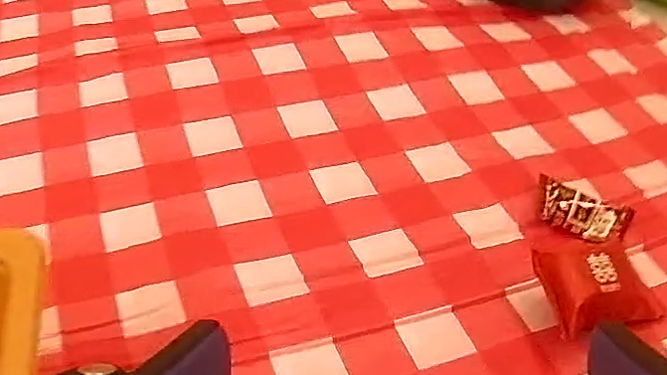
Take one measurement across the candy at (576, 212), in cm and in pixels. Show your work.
Physical span ≈ 4.6 cm
Endpoints: (542, 198), (625, 232)
Apparent span = √((625 - 542)² + (232 - 198)²) = 90 px
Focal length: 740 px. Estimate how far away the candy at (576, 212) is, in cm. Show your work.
Distance from the camera = focal length · physical span / apparent span = 740 · 4.6 / 90 = 37.8 cm
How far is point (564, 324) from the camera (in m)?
0.310
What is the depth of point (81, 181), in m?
0.358
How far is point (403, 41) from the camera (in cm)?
49.4
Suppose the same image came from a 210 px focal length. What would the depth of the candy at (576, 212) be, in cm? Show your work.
Distance from the camera = focal length · physical span / apparent span = 210 · 4.6 / 90 = 10.7 cm
